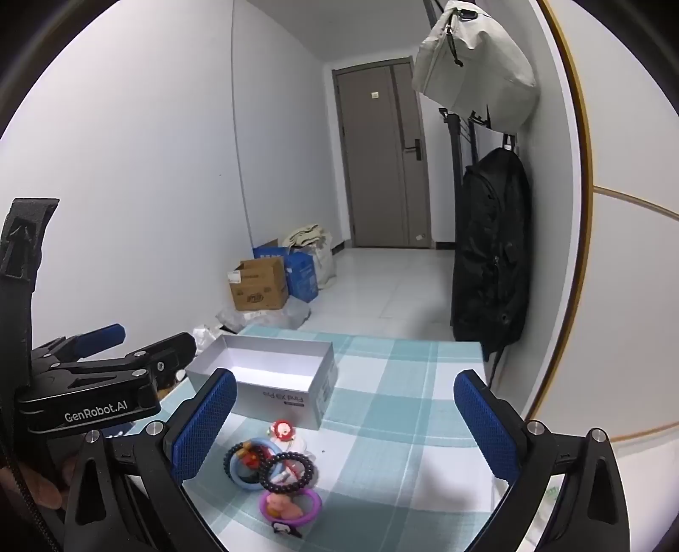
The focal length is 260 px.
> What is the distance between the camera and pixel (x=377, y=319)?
134.8 centimetres
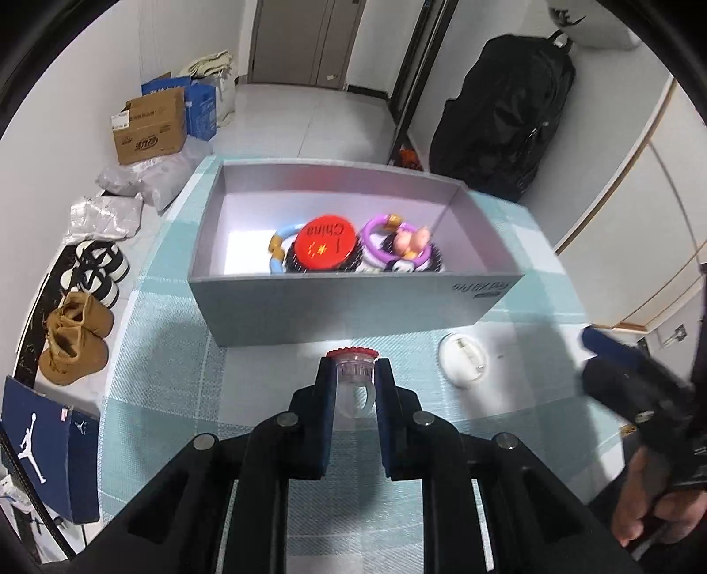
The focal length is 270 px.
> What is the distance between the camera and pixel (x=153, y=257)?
16.1 centimetres
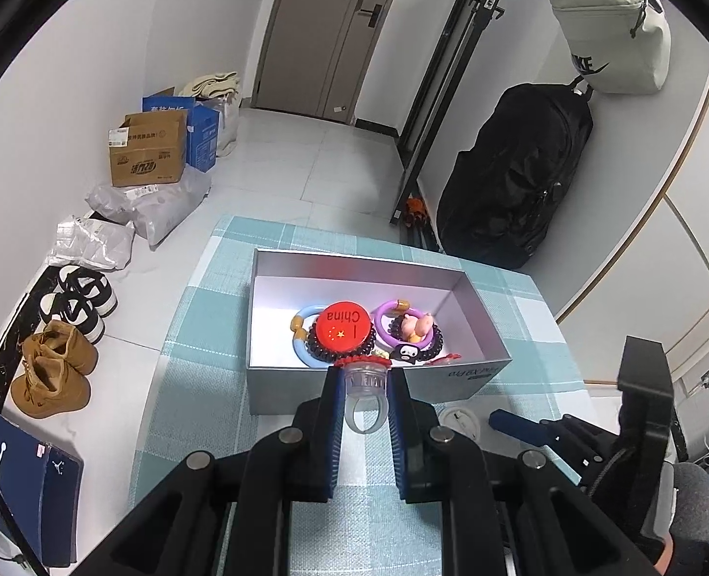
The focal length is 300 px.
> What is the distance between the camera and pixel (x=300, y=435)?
7.7 centimetres
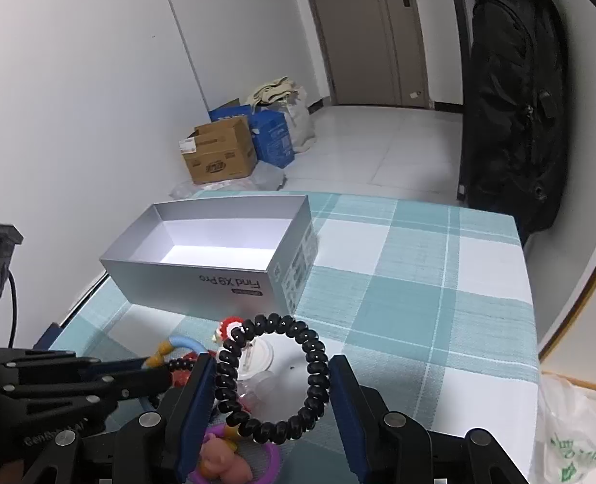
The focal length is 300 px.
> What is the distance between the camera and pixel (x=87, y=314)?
27.0 centimetres
